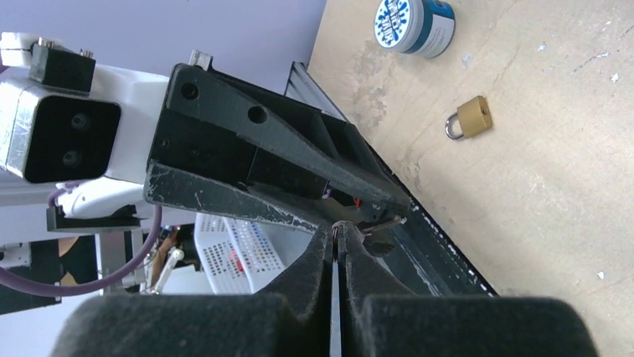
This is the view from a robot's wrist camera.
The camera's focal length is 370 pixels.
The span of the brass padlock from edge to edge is 3.6 centimetres.
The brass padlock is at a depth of 39.0 centimetres.
